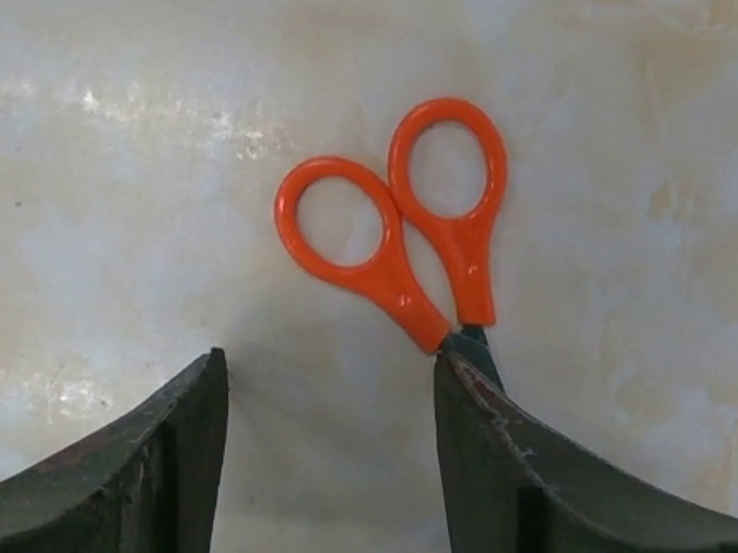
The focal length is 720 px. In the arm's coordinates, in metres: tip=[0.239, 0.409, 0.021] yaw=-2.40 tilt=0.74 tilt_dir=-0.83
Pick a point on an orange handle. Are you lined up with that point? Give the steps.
Orange handle: at (458, 235)
Spot straight below the gripper: (329, 366)
Offset right in the image ~ 0.026 m
Offset up in the image ~ 0.029 m
Image right, in the arm's axes = (cos(yaw), sin(yaw)) = (cos(-2.40), sin(-2.40)) = (-0.737, -0.675)
Image up, in the arm's axes = (-sin(yaw), cos(yaw)) = (0.675, -0.737)
Move = offset right * image right + offset up * image up = 0.026 * (-0.737, -0.675) + 0.029 * (0.675, -0.737) = (0.000, -0.039) m
Target = tip + move = (0.239, 0.409) + (0.000, -0.039) = (0.239, 0.370) m
Length of the move = sqrt(0.000**2 + (-0.039)**2) = 0.039 m
Lined up (within 0.02 m)? 0.039 >= 0.02, so no
